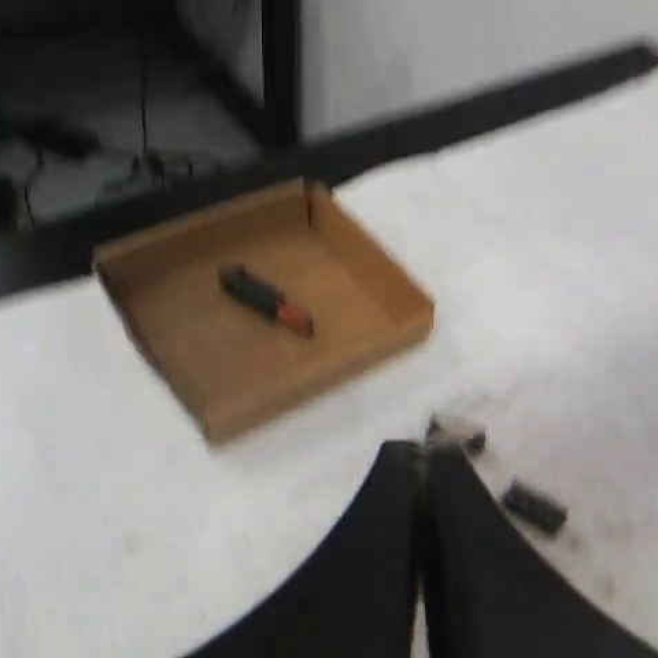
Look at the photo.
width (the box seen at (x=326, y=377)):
16.2 cm
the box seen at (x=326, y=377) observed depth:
39.4 cm
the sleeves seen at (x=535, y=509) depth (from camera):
36.9 cm
